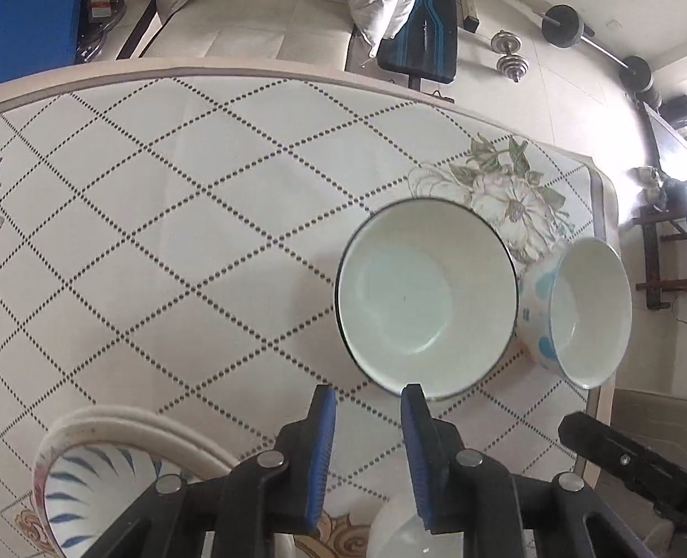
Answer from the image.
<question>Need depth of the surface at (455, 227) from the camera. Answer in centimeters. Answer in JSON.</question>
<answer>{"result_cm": 20.0}</answer>
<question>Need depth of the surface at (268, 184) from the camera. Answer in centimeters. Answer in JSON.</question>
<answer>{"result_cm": 22.4}</answer>
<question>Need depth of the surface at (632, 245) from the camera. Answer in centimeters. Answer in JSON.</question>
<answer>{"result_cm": 130.7}</answer>
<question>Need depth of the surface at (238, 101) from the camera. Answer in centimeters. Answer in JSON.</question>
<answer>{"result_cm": 22.2}</answer>
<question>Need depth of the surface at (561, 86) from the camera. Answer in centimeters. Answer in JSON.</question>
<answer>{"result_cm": 127.7}</answer>
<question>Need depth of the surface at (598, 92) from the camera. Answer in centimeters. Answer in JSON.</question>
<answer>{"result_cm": 137.3}</answer>
